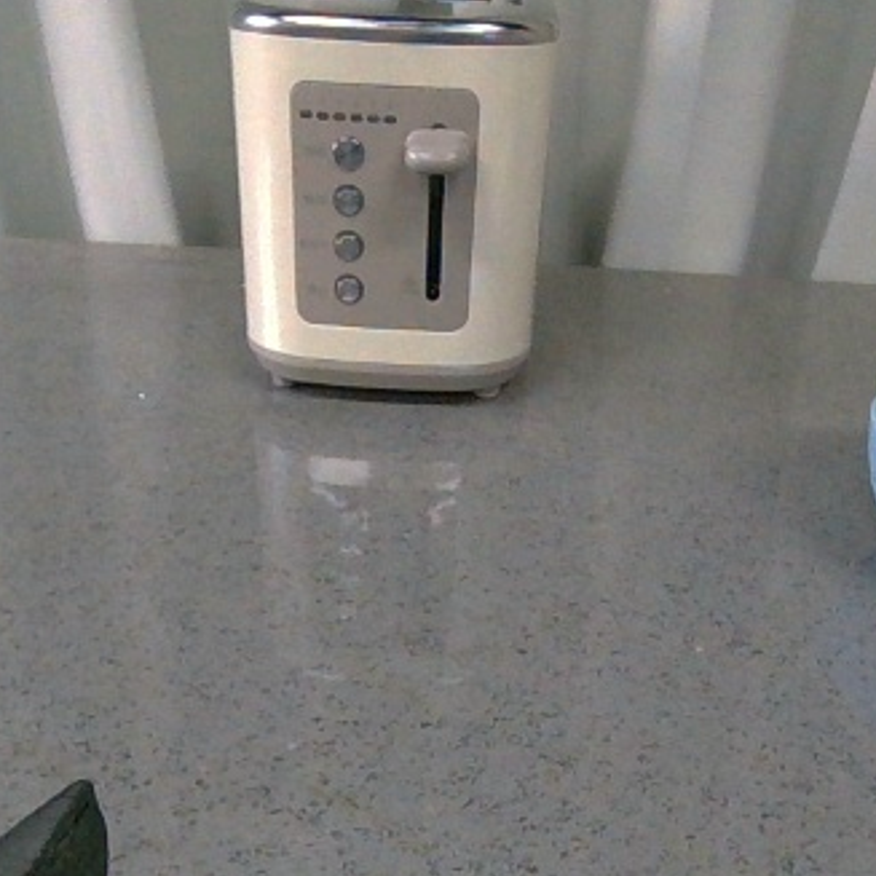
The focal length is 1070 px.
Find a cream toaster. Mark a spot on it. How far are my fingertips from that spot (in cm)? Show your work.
Where the fingertips would meet: at (534, 822), depth ~ 10.2 cm
Cream toaster: at (392, 97), depth ~ 46.4 cm
Ahead = object depth - fingertip depth = 46.4 - 10.2 = 36.2 cm
Right of the fingertips ~ -3.0 cm
Down from the fingertips ~ -23.9 cm
Total distance = sqrt(ahead**2 + right**2 + down**2) = sqrt(36.2**2 + (-3.0)**2 + (-23.9)**2) = 43.5 cm
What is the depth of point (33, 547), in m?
0.423
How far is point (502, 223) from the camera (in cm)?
49.6
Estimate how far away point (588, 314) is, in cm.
70.6
